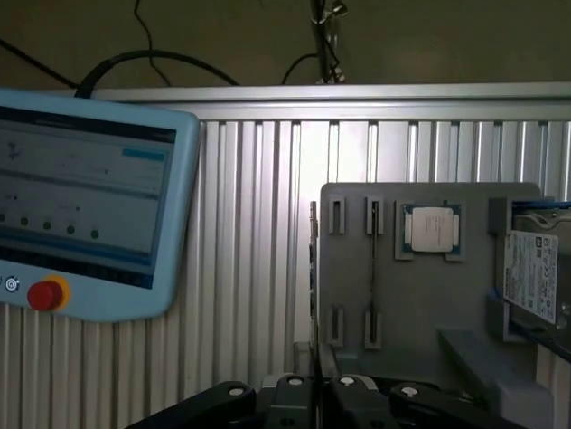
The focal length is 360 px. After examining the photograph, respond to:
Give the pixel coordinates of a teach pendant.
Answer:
(87, 215)

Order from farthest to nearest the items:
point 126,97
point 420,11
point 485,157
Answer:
point 420,11
point 126,97
point 485,157

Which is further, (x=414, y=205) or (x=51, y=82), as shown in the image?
(x=51, y=82)

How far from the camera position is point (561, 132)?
343 millimetres

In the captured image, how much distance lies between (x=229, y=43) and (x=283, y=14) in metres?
0.198

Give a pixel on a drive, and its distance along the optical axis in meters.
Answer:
(537, 273), 0.270 meters

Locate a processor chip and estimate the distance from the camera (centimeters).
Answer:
[431,226], 33.9 centimeters

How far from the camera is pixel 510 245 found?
310mm

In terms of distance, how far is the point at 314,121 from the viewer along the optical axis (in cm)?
37.2

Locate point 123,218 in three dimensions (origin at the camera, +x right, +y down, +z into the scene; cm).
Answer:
(-16.6, 0.4, 36.3)

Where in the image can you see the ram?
(314, 277)

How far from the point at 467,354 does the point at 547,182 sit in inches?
7.44

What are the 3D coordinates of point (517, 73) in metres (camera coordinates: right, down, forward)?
(0.702, -0.426, 1.071)

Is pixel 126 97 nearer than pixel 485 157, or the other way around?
pixel 485 157

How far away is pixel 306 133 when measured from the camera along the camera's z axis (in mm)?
373

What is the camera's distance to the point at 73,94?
392 millimetres

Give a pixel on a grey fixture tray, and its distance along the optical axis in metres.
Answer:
[403,296], 0.355 metres

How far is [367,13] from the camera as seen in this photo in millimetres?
1121

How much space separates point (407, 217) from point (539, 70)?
3.489 feet

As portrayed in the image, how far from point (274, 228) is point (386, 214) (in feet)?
0.379

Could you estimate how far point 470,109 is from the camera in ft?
1.156

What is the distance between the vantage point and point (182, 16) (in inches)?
47.68
